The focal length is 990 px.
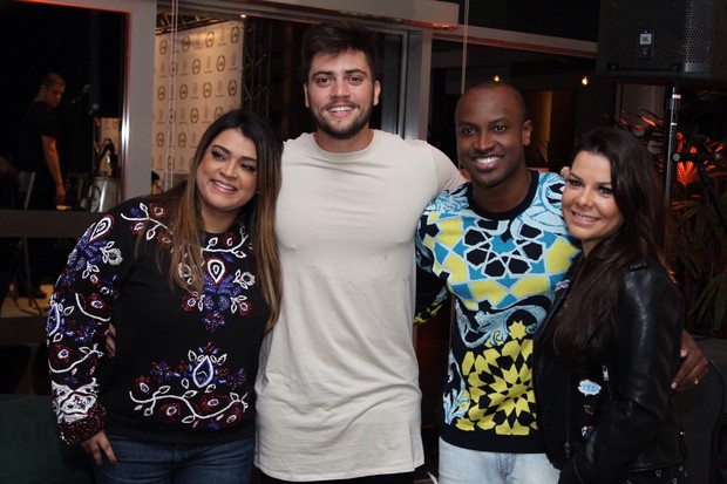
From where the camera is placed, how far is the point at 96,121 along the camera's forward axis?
182 inches

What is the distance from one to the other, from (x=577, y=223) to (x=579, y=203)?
0.05 meters

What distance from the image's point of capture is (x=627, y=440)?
82.3 inches

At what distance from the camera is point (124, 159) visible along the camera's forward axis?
463 cm

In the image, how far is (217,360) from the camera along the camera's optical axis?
2449mm

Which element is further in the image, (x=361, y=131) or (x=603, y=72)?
(x=603, y=72)

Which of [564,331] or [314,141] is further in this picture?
[314,141]

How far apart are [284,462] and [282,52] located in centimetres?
294

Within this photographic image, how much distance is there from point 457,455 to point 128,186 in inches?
104

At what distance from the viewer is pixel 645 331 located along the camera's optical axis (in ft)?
6.76

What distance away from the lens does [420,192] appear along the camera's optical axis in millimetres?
2707

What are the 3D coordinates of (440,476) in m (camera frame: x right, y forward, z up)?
(0.20, 2.58, -0.61)

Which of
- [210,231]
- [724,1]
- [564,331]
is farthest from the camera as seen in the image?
[724,1]

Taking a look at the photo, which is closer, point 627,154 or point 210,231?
point 627,154

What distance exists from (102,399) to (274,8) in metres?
2.87

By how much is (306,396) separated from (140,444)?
0.43 metres

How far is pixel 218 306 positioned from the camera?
2.46 meters

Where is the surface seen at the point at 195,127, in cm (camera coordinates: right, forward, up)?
(-83, 485, 57)

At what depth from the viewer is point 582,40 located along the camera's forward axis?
19.9ft

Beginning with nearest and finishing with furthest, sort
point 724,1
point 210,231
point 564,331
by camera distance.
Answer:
point 564,331, point 210,231, point 724,1

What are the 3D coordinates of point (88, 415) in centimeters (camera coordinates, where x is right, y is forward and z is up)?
(-67, 242, -43)

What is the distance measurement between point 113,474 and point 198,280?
1.75 ft

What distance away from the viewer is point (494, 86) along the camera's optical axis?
105 inches
